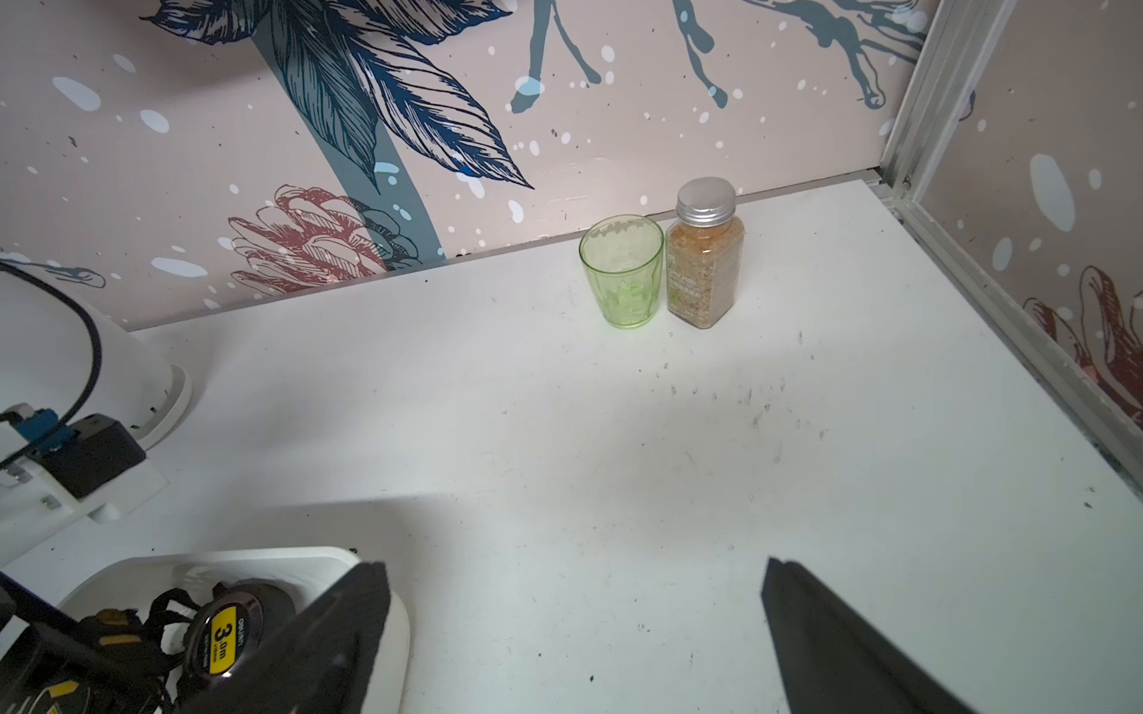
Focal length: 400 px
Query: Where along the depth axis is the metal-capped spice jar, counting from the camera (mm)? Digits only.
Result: 310
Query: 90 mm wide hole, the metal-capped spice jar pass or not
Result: Yep
